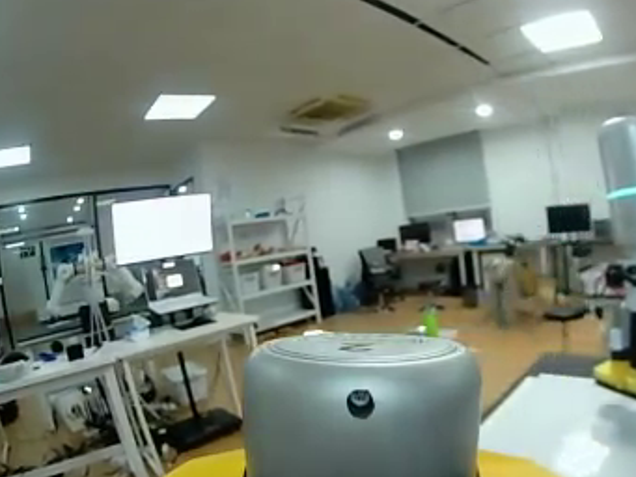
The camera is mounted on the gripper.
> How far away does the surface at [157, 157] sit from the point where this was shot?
Approximately 514.0 cm
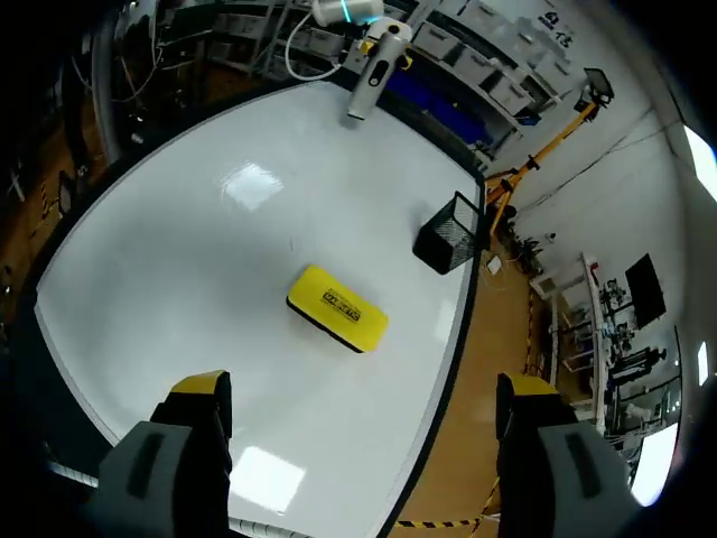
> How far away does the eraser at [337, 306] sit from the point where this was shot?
Approximately 24.6 cm
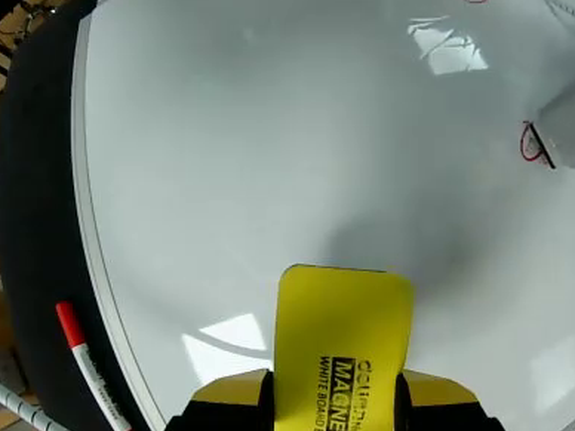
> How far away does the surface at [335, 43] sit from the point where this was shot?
Approximately 20.5 cm
